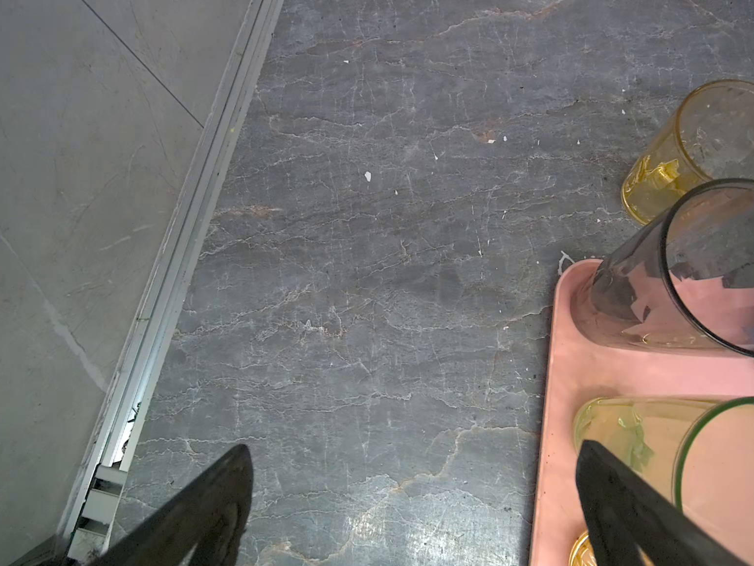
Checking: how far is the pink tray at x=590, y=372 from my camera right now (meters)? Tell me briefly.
It's 0.278m away.
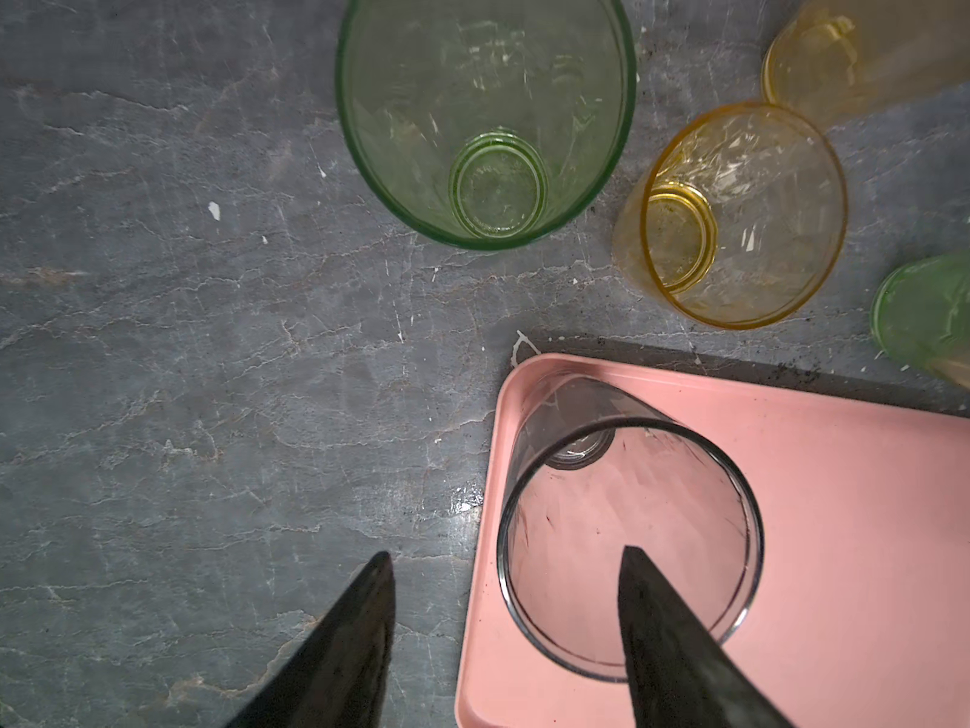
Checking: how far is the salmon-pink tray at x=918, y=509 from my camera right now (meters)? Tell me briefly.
It's 0.273m away.
